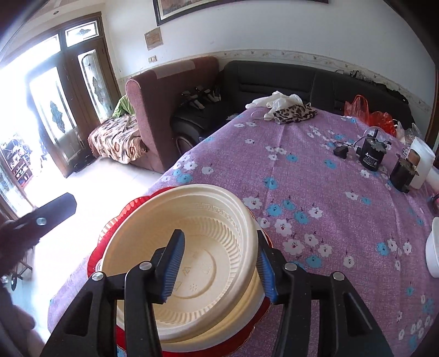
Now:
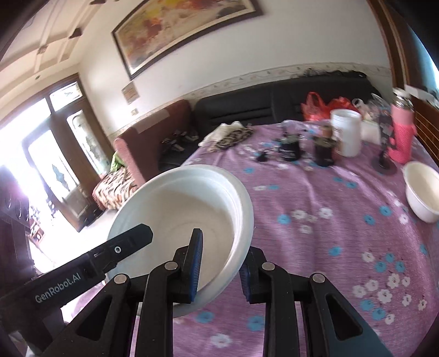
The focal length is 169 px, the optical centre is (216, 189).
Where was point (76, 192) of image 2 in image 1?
[71, 135]
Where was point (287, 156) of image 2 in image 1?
[369, 163]
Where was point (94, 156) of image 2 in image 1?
[98, 98]
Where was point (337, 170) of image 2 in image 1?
[409, 200]
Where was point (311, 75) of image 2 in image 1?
[357, 78]
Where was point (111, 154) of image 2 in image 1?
[116, 99]
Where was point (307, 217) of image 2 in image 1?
[397, 251]
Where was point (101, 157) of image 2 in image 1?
[104, 100]
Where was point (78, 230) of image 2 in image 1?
[65, 175]
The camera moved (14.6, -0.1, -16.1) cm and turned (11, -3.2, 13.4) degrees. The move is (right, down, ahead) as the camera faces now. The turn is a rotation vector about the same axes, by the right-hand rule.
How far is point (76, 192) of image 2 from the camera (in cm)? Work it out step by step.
In image 1: (71, 135)
Lens distortion: too large to triangulate
Estimated depth ~ 224.1 cm
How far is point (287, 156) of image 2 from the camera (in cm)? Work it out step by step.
In image 1: (369, 163)
Lens distortion: too large to triangulate
Estimated depth ~ 40.2 cm
